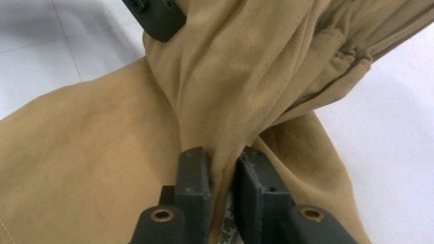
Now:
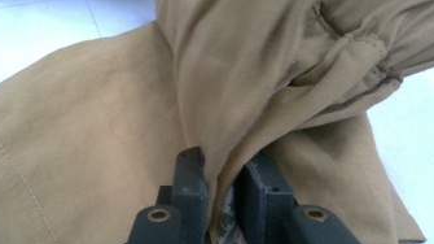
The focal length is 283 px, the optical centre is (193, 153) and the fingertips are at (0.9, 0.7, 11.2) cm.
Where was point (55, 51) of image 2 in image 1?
[36, 98]
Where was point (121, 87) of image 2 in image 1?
[99, 129]
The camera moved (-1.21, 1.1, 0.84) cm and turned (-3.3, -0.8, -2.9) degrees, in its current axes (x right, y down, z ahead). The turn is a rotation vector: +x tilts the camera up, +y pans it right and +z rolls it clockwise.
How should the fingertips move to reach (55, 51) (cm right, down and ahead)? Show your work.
Match in image 1: (36, 98)
Lens distortion: small
Corrected for the turn = (36, 98) rotated by (3.3, 0.8, 2.9) degrees = (42, 73)
Parallax in y = 73 − 51 = 22 px
Pixels from centre = 73 − 153 = -80 px
Depth = (focal length × move down − pixels from centre × move ahead) / parallax = (283 × 1.1 − (-80) × 0.84) / 22 = (311.3 − (-67.2)) / 22 = 378.5 / 22 = 17.2 cm
Right of the camera ≈ -8.5 cm
Down from the camera ≈ -6.3 cm
Offset = (right, down, depth) − fingertips = (-8.5, -6.3, 17.2) − (0.9, 0.7, 11.2) = (-9.4, -7.0, 6.0) cm
Would closing now pinch that exact spot? no
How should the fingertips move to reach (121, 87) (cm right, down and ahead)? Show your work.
Match in image 1: (99, 129)
Lens distortion: small
Corrected for the turn = (99, 129) rotated by (3.3, 0.8, 2.9) degrees = (104, 108)
Parallax in y = 108 − 87 = 21 px
Pixels from centre = 108 − 153 = -45 px
Depth = (focal length × move down − pixels from centre × move ahead) / parallax = (283 × 1.1 − (-45) × 0.84) / 21 = (311.3 − (-37.8)) / 21 = 349.1 / 21 = 16.6 cm
Right of the camera = (x − centre x) × depth / focal length = (121 − 193) × 16.6 / 283 = -4.2 cm
Down from the camera = (y − centre y) × depth / focal length = (87 − 153) × 16.6 / 283 = -3.9 cm
Offset = (right, down, depth) − fingertips = (-4.2, -3.9, 16.6) − (0.9, 0.7, 11.2) = (-5.1, -4.6, 5.4) cm
Would closing now pinch that exact spot? no
